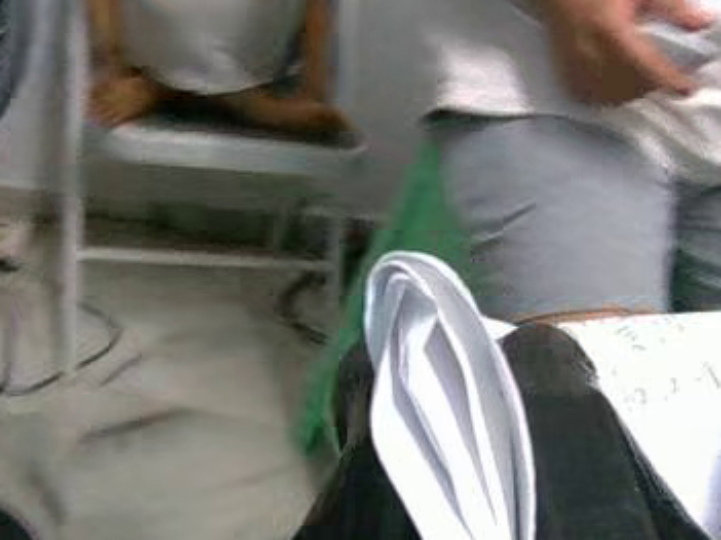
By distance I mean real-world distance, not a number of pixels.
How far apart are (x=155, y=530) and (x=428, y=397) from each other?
3.350 feet

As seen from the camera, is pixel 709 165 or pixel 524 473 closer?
pixel 524 473

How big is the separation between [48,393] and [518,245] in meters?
0.761

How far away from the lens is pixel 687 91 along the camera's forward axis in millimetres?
617

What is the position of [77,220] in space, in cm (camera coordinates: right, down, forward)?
(-39.8, -6.7, 120.3)

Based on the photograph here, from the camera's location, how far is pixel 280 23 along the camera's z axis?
1.114 meters

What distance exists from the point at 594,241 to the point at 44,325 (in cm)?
90.7

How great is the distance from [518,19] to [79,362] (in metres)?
0.822

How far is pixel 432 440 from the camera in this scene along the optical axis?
6.6 cm

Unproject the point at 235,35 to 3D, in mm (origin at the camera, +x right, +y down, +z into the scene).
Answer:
(-158, -295, 1089)

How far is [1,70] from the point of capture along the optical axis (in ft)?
1.669

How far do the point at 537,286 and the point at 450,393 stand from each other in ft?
1.974

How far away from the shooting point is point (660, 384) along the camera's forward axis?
4.24 inches

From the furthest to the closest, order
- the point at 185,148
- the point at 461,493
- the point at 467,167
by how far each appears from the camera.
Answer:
the point at 185,148 > the point at 467,167 > the point at 461,493

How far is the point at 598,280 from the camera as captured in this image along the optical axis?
651mm

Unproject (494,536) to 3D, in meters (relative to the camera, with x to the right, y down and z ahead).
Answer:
(0.010, 0.020, 0.060)

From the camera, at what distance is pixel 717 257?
2.464 feet

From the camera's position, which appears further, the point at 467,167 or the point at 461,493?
the point at 467,167

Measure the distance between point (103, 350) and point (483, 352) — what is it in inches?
49.26

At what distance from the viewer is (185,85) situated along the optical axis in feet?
3.622

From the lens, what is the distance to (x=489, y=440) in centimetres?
6.6

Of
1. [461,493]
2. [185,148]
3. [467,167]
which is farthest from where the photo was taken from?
[185,148]
